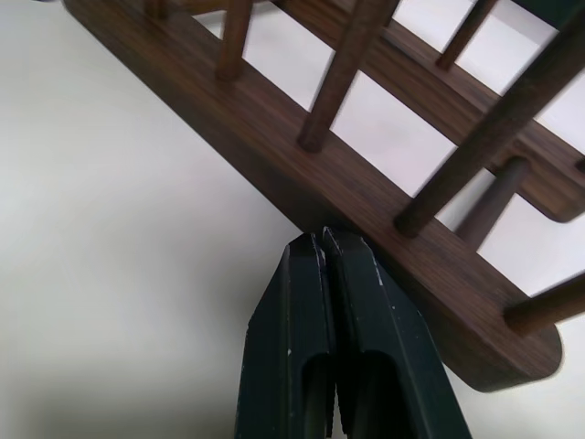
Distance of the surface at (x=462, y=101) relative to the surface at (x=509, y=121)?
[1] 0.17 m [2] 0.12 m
2
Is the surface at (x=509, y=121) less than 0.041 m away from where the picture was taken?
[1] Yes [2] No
2
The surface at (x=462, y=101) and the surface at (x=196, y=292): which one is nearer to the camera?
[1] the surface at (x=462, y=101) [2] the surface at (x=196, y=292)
2
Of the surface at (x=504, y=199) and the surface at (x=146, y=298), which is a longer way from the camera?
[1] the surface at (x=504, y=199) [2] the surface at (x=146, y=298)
1
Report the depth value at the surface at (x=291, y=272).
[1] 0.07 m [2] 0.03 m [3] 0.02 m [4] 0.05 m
1
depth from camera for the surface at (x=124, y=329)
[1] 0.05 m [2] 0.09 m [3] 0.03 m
2
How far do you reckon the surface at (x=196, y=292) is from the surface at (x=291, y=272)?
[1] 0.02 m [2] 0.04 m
2
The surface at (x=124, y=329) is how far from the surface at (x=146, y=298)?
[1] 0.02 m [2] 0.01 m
2
